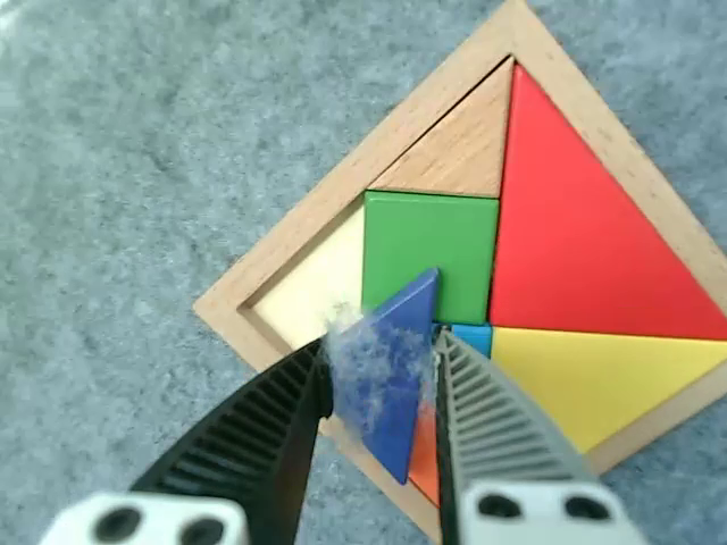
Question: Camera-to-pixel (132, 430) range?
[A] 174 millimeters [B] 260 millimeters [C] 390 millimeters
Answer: A

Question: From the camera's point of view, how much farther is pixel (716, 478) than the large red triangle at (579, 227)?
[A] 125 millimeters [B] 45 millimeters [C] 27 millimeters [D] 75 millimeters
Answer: C

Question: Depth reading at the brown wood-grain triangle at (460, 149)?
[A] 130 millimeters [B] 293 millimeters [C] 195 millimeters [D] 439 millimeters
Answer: A

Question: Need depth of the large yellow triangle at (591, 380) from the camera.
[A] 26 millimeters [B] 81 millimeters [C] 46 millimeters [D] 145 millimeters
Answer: D

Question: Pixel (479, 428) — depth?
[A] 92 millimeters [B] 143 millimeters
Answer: A

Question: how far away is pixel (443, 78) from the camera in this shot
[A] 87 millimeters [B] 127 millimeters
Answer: B

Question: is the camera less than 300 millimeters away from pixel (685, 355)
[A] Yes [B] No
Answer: A

